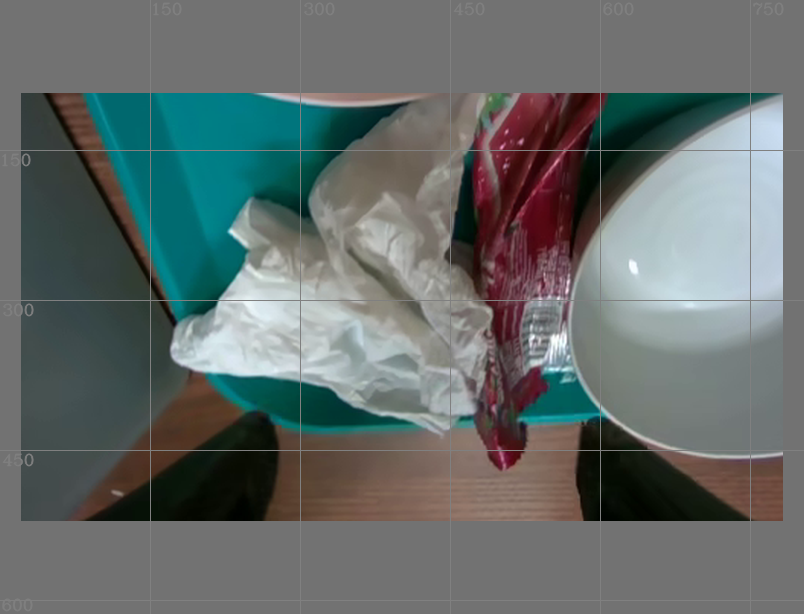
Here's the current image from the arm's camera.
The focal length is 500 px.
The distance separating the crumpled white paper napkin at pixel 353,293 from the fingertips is 72 mm.
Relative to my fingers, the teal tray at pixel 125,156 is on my left.
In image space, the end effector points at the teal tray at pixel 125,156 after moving up.
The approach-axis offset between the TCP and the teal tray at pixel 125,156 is 92 mm.
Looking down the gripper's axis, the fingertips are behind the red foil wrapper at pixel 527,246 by 84 mm.
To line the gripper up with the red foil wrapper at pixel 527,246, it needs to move 34 mm right.
